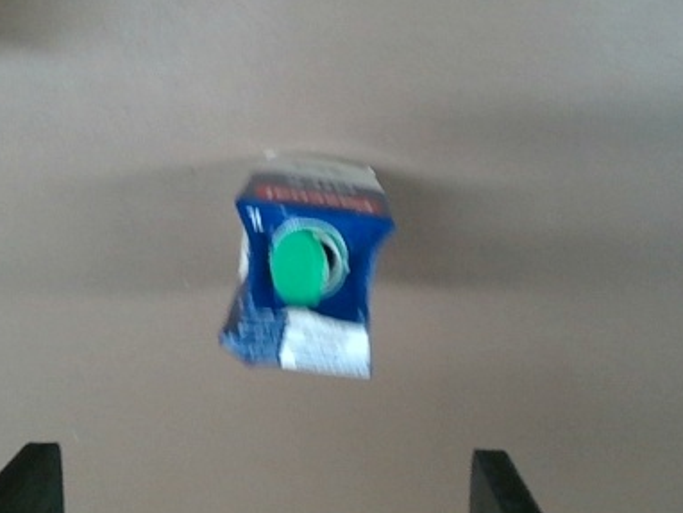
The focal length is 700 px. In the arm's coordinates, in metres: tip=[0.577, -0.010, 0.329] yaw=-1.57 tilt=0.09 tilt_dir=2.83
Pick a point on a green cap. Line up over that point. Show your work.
Green cap: pixel (299, 263)
Going straight down, the gripper lands at: (296, 314)
Offset right in the picture: about 0.002 m
Offset up in the picture: about 0.024 m
Picture right, in the arm's axes = (cos(yaw), sin(yaw)) = (cos(-1.57), sin(-1.57)) = (0.001, -1.000)
Picture up, in the arm's axes = (-sin(yaw), cos(yaw)) = (1.000, 0.001)
Move = offset right * picture right + offset up * picture up = 0.002 * (0.001, -1.000) + 0.024 * (1.000, 0.001) = (0.024, -0.002) m
New position = tip + move = (0.577, -0.010) + (0.024, -0.002) = (0.601, -0.012) m
Distance to move = sqrt(0.024^2 + (-0.002)^2) = 0.024 m
Lined up before the move (within 0.02 m)? 0.024 >= 0.02, so no
